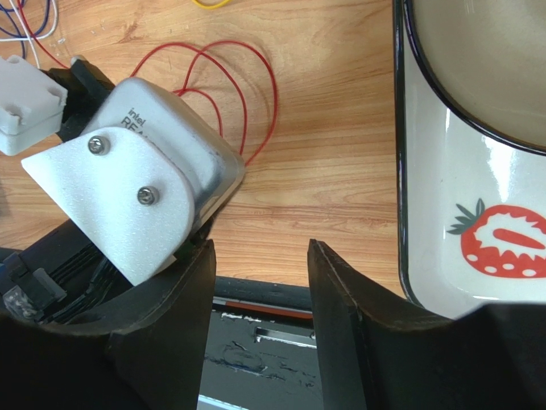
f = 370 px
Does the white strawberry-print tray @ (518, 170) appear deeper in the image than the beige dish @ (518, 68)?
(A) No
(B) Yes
B

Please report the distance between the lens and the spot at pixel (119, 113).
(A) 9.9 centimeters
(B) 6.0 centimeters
A

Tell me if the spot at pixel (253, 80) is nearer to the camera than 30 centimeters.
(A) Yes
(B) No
A

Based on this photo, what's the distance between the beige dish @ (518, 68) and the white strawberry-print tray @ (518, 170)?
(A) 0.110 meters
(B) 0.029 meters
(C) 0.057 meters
C

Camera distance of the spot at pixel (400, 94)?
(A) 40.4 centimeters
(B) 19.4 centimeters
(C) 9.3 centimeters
B

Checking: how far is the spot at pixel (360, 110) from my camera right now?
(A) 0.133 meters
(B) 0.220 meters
B

